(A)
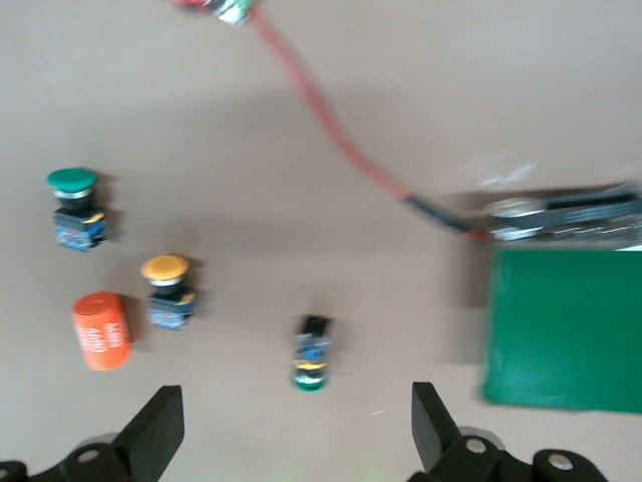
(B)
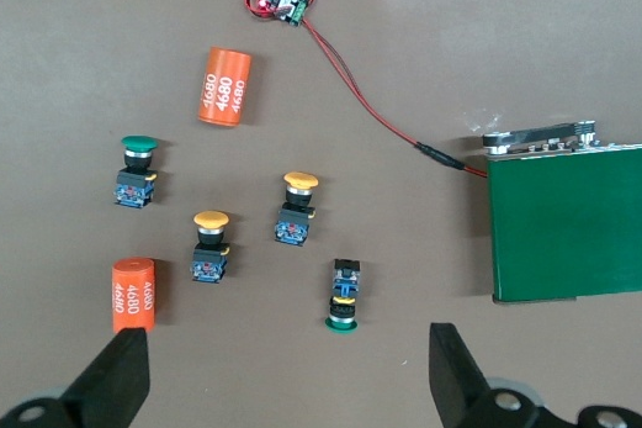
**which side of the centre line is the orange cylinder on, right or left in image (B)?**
Left

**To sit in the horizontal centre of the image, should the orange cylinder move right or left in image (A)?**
Right

